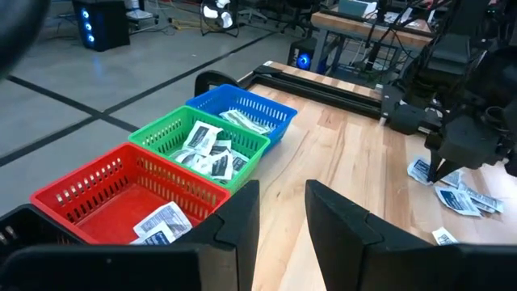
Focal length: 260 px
1. Relative to my fingertips, how far to the side is the blue bin @ (224,98)? Roughly is fine.
Left by 8 cm.
2. lateral/vertical alignment correction for the white paper packet @ (170,214)
Roughly is fine.
Left by 11 cm, down by 11 cm.
3. Measure the gap from the fingertips to the small white packet @ (202,137). Roughly is fine.
29 cm.
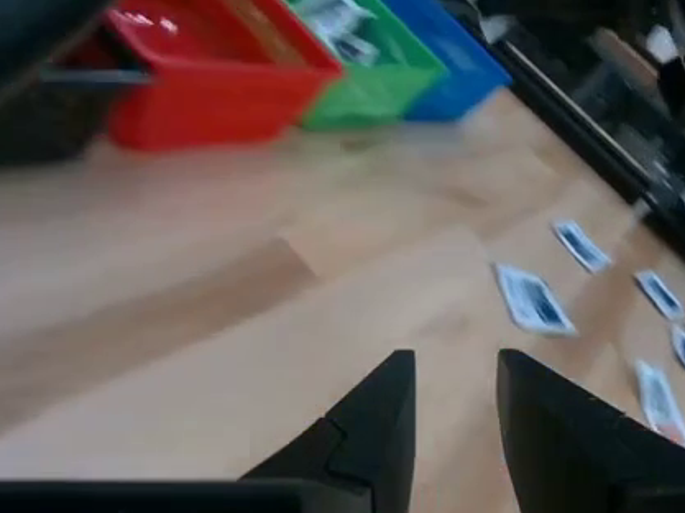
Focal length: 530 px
4. Relative to my fingertips, how far to the side is the red bin @ (245,68)? Roughly is fine.
Left by 8 cm.
5. lateral/vertical alignment correction for the black bin @ (40,129)
Roughly is fine.
Left by 14 cm, up by 4 cm.
6. Measure the gap from the fingertips to the green bin @ (368,99). Roughly is fine.
27 cm.
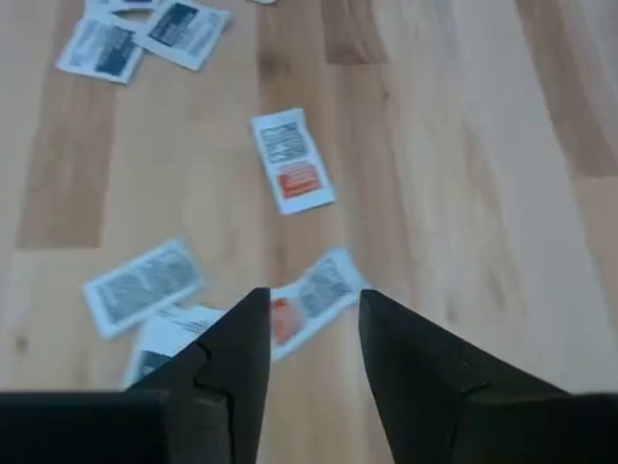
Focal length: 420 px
7. lateral/vertical alignment correction for the white packet @ (291,159)
Roughly is fine.
Left by 0 cm, up by 1 cm.
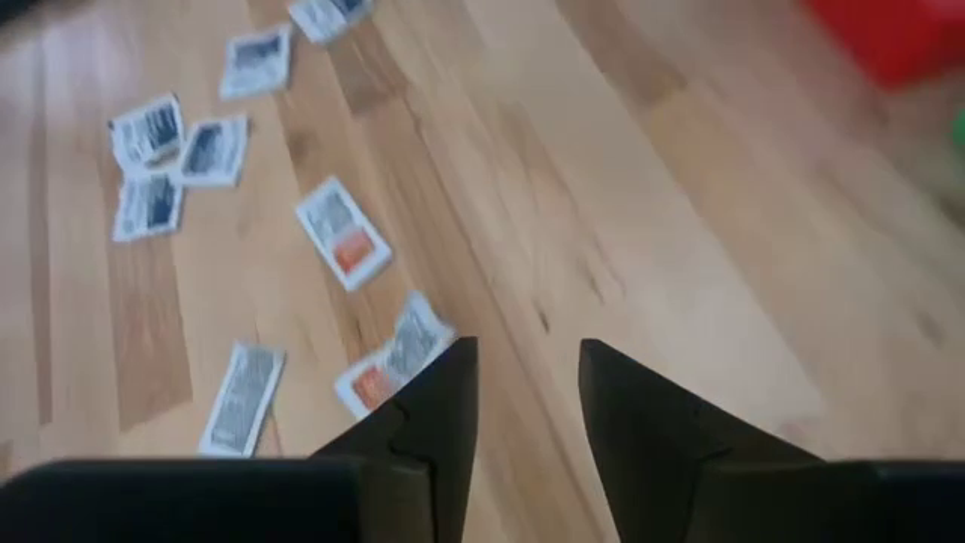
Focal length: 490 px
8. lateral/vertical alignment correction for the white packet @ (229,438)
Roughly is fine.
Left by 13 cm, down by 10 cm.
